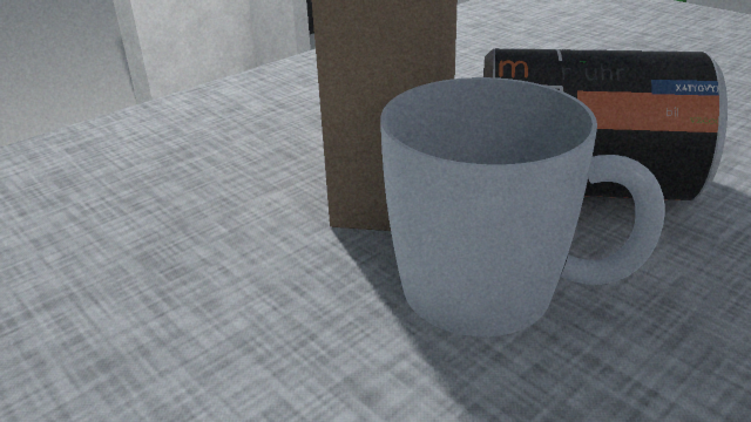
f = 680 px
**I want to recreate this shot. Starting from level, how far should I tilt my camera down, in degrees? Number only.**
32

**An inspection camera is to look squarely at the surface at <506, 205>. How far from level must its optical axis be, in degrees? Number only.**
2

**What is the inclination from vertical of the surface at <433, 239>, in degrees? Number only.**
4

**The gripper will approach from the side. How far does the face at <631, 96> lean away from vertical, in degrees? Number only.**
45

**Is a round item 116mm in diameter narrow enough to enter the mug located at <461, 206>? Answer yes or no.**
No.

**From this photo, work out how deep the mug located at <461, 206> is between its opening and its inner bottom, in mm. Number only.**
79

